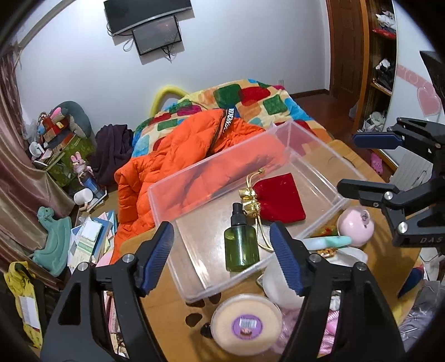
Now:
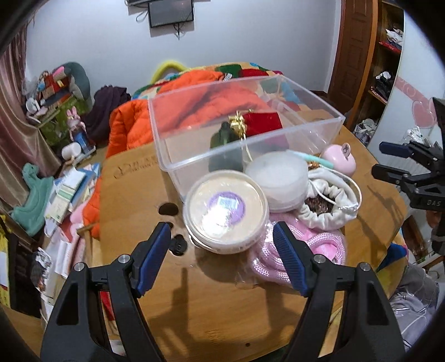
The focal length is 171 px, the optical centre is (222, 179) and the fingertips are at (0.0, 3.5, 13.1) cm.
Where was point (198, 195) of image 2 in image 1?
[222, 320]
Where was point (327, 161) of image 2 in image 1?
[345, 237]
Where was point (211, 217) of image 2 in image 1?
[235, 335]
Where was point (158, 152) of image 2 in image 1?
[173, 275]
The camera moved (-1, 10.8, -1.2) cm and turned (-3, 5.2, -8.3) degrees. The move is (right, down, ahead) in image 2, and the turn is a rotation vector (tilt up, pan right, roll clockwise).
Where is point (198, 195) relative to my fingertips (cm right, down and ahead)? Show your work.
Same point in image 1: (222, 320)
Lens distortion: too large to triangulate
Depth by eye ≈ 13.6 cm
Right of the camera = (x − centre x) × depth ÷ focal length = (198 − 222) × 13.6 ÷ 171 = -1.9 cm
Down from the camera = (y − centre y) × depth ÷ focal length = (195 − 179) × 13.6 ÷ 171 = 1.3 cm
From the fingertips = (right, down, depth) − fingertips = (-1.9, 1.3, 13.6) − (0.0, 3.5, 13.1) = (-1.9, -2.2, 0.5) cm
Between the fingers? no
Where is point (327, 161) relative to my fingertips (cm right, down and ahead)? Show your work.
Same point in image 1: (345, 237)
Lens distortion: too large to triangulate
Depth by eye ≈ 19.2 cm
Right of the camera ≈ 13.6 cm
Down from the camera ≈ -2.4 cm
From the fingertips = (right, down, depth) − fingertips = (13.6, -2.4, 19.2) − (0.0, 3.5, 13.1) = (13.6, -5.9, 6.1) cm
Between the fingers? no
